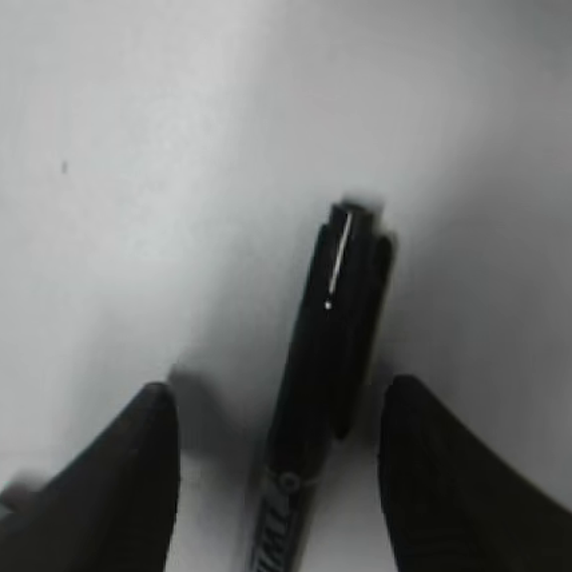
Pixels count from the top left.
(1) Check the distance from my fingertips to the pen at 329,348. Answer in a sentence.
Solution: Measured at the fingertips, my distance to the pen at 329,348 is 2.2 cm.
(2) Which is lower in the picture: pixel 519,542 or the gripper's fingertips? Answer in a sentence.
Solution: In the picture, pixel 519,542 appears lower than the gripper's fingertips.
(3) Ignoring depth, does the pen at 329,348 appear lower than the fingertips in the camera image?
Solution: No.
